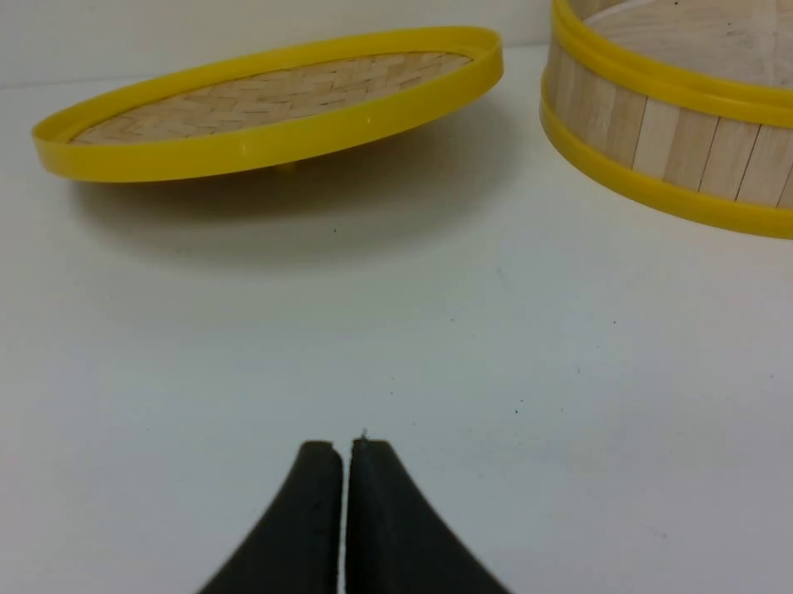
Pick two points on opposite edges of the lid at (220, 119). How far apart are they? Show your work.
Physical size ≈ 20.2 cm
Opposite edges: (41, 159), (501, 58)
Size in the image = √((501 − 41)² + (159 − 58)²) = 471 px
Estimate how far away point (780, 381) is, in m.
0.274
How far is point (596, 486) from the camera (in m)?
0.241
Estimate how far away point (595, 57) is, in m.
0.359
